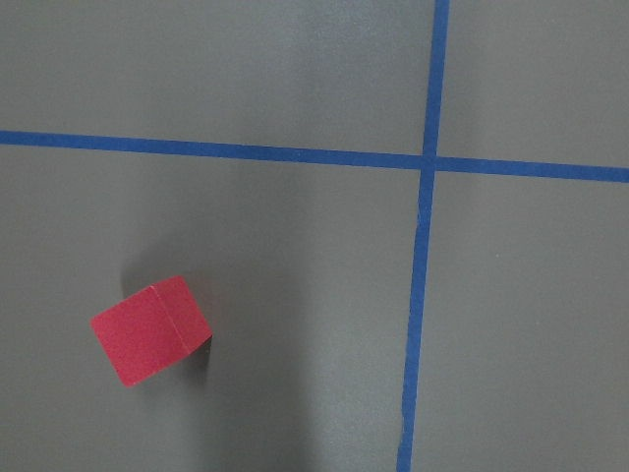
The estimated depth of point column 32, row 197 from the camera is 12.8 inches.
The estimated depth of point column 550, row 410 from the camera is 12.6 inches.
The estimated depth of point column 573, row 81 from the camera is 11.9 inches.
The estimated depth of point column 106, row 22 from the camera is 12.4 inches.
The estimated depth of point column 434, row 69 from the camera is 12.1 inches.
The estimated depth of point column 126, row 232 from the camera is 12.8 inches.
